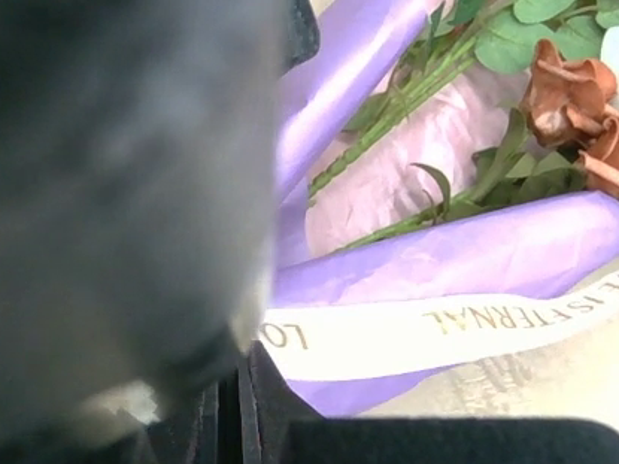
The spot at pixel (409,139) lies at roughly 0.32 m from the camera.
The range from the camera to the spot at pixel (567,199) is 0.27 m.
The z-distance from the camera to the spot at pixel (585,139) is 0.28 m.
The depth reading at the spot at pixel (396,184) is 0.32 m.
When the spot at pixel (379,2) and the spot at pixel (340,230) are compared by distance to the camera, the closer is the spot at pixel (379,2).
